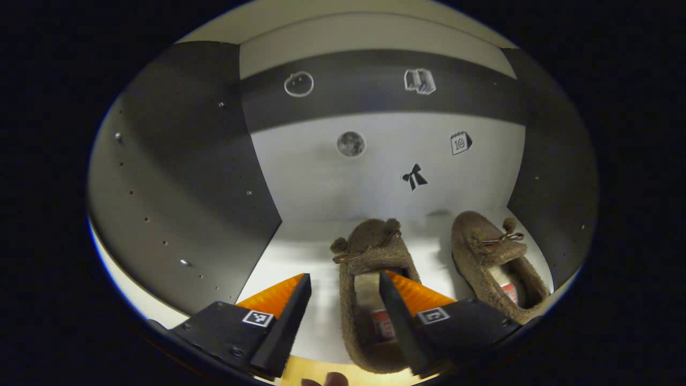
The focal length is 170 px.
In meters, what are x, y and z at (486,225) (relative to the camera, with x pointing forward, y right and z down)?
(0.156, 0.183, 0.045)

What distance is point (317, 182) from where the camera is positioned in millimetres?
275

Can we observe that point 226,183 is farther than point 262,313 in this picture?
Yes

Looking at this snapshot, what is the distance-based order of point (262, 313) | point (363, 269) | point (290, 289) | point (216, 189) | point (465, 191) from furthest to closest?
point (465, 191)
point (216, 189)
point (363, 269)
point (290, 289)
point (262, 313)

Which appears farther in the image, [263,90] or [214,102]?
[263,90]

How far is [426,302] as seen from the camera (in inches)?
3.08

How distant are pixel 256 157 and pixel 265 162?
0.018 m

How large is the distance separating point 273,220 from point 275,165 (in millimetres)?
118

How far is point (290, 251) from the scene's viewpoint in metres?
0.260

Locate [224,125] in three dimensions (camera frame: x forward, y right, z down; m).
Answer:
(0.179, -0.164, -0.109)

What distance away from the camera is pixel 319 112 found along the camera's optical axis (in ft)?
0.685

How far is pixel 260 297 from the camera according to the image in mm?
92

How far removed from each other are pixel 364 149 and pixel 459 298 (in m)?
0.267

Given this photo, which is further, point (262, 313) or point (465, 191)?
point (465, 191)

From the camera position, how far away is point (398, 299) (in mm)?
89

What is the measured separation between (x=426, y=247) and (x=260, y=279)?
25.8 cm

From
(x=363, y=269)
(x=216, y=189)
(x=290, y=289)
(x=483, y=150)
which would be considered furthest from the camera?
(x=483, y=150)

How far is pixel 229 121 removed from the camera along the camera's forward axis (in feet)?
0.610

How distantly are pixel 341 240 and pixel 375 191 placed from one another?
122mm

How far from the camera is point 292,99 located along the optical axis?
200mm

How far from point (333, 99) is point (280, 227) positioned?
0.901 feet

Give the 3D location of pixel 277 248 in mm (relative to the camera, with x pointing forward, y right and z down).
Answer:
(268, -111, 106)

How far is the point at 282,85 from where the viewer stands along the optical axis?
186mm
